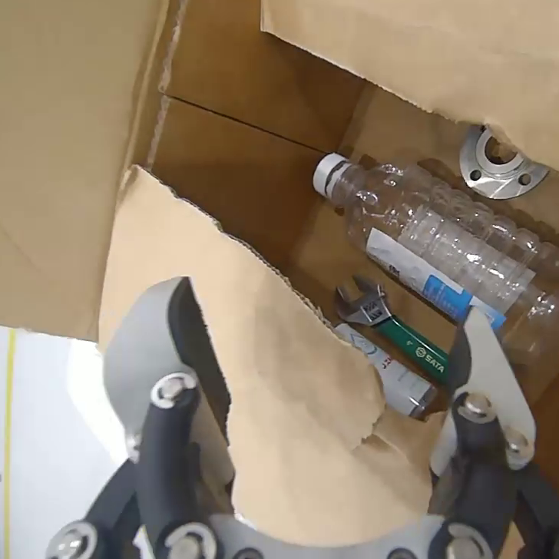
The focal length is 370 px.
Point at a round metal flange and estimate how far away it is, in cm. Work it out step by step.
Pixel: (494, 170)
Edge pixels: (461, 147), (528, 190)
Size in pixels = √((528 - 461)² + (190 - 147)²) = 80 px
Real size ≈ 5.1 cm
Distance = focal length × real size / size in pixels = 370 × 5.1 / 80 = 23.6 cm
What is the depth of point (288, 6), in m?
0.161
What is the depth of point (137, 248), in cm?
17.7
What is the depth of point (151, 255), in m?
0.172
